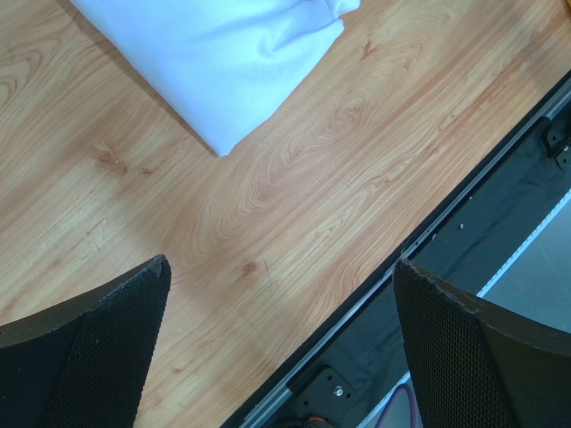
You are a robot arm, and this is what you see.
If you stretched a string from the point at column 355, row 219 straight to the table at column 325, row 179, how long would it be (cm)? Round it. Don't use digits. -> six centimetres
distance from camera to the table at column 325, row 179 (cm)? Round it. Don't use digits. -> forty-two centimetres
What is the distance between the point at column 134, row 351 and the point at column 281, row 154, measured point to point (cm)? Round it. Don't use digits. -> thirty-one centimetres
Which one is closer up, the point at column 134, row 351 or the point at column 483, row 208? -> the point at column 134, row 351
How far would I have to move to get from the point at column 483, row 208 to the point at column 423, row 103 in a straight line (cm)? Round it. Don't use digits. -> seventeen centimetres
How much farther from the camera is the point at column 355, row 219 than the point at column 204, row 141 (cm)? Round it. Don't use digits. -> eight centimetres
